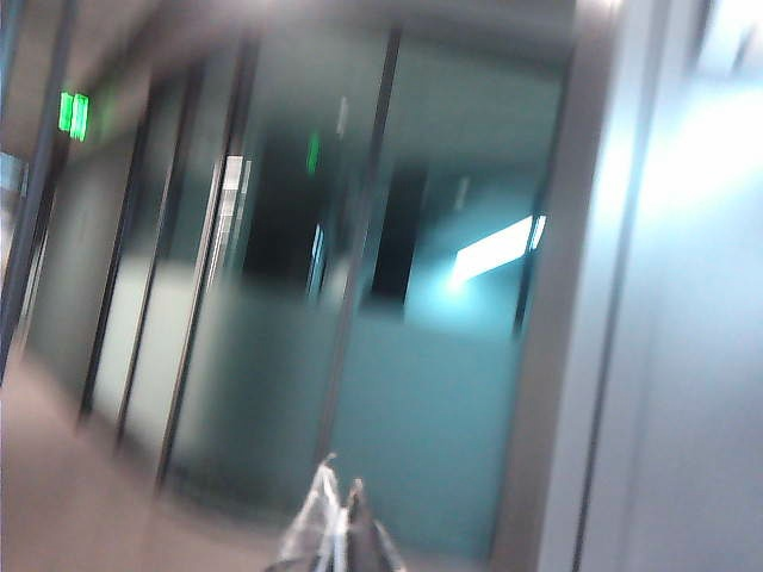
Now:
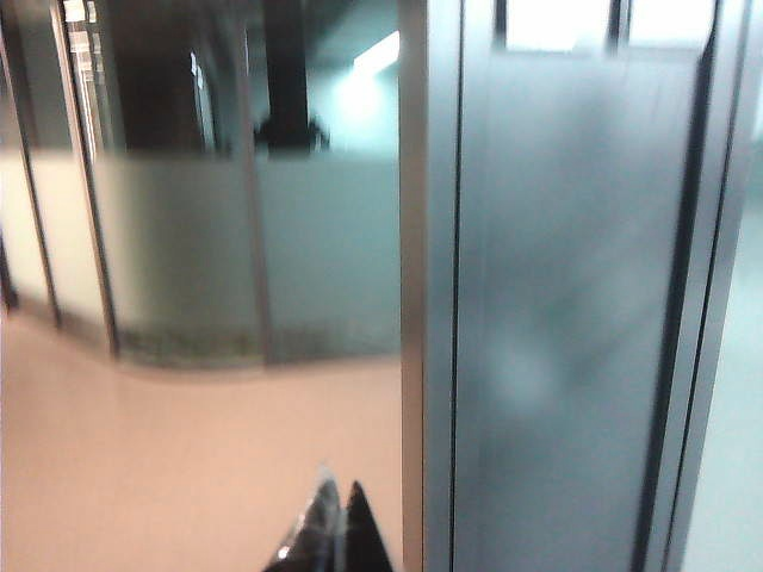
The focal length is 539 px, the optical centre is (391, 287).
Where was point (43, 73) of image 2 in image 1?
[193, 208]
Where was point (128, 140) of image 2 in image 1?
[244, 273]
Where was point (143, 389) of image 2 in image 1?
[174, 522]
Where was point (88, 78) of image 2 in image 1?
[229, 213]
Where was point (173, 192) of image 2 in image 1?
[268, 327]
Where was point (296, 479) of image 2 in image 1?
out of view
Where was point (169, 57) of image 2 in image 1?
[302, 212]
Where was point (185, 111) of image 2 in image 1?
[301, 258]
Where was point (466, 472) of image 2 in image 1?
out of view
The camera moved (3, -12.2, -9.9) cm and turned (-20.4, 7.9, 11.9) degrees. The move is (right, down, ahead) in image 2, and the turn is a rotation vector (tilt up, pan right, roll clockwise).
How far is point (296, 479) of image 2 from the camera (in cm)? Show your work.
Same point in image 1: out of view, so can't triangulate
Estimated depth ≈ 205.9 cm
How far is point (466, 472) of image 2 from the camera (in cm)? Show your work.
Same point in image 1: out of view, so can't triangulate
Estimated depth ≈ 51.1 cm
